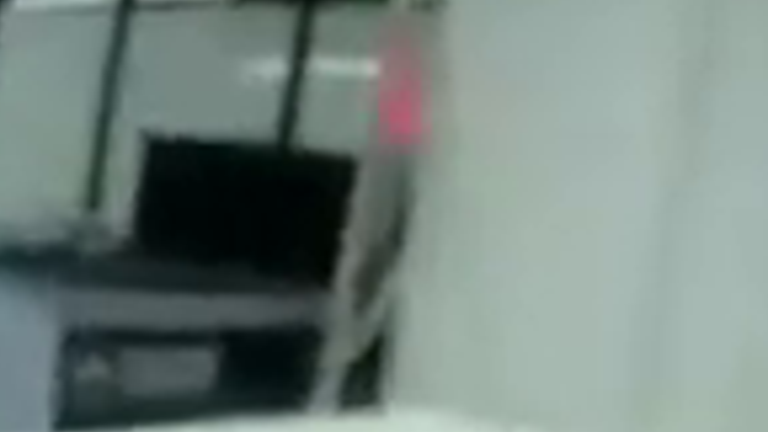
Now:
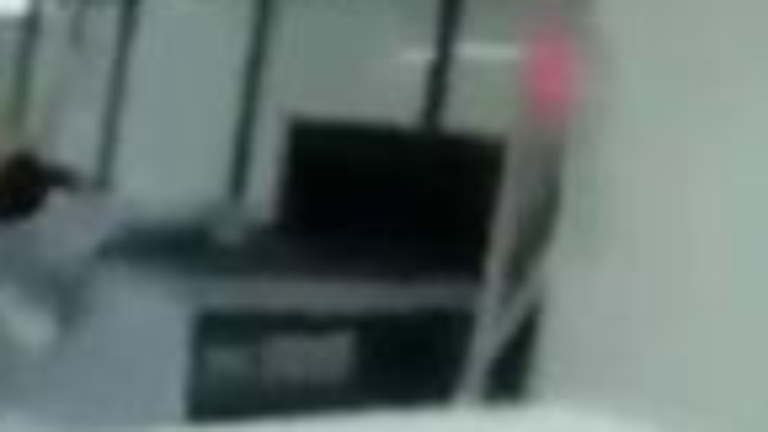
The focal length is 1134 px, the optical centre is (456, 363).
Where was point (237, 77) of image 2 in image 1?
[93, 93]
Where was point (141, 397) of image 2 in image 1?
[11, 409]
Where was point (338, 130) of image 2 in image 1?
[192, 146]
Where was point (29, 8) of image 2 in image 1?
out of view
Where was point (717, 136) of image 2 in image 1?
[563, 153]
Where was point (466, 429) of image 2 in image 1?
out of view
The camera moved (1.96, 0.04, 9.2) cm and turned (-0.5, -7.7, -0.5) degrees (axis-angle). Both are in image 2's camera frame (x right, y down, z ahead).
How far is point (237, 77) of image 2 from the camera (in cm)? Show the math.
In image 1: (93, 93)
Lens distortion: too large to triangulate
Depth by eye ≈ 460.5 cm
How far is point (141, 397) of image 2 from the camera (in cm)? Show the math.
In image 1: (11, 409)
Lens distortion: too large to triangulate
Depth by eye ≈ 236.5 cm
